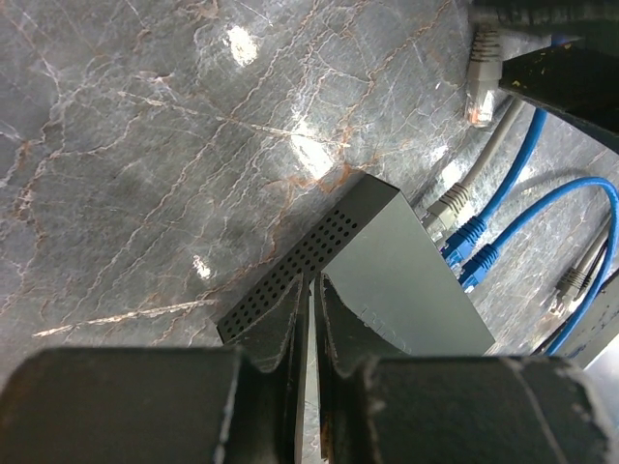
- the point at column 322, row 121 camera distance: 6 inches
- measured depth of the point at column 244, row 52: 5 inches
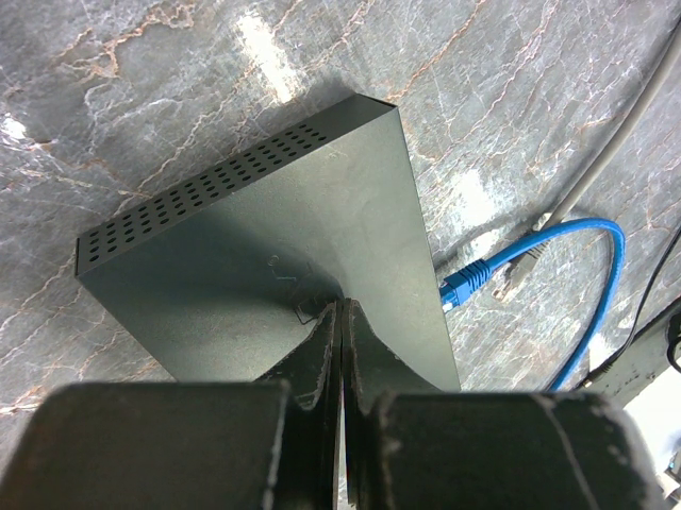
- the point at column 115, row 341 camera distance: 6 inches
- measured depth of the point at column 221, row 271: 5 inches
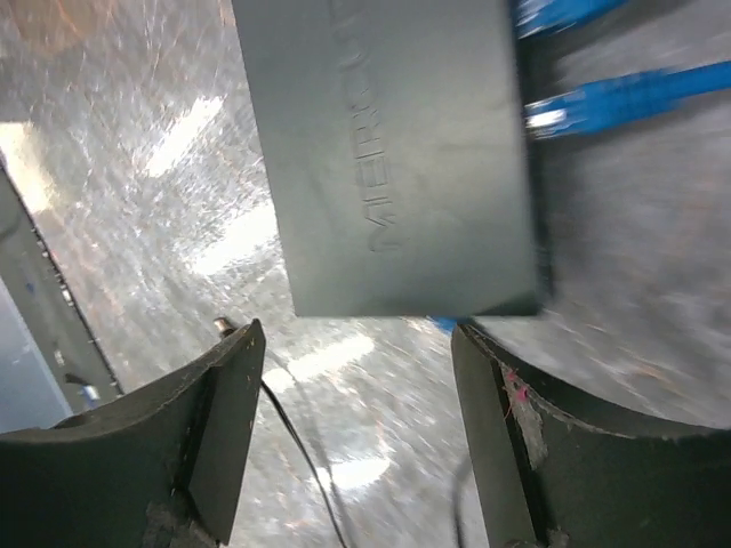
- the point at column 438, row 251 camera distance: 6 inches
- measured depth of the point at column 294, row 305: 8 inches
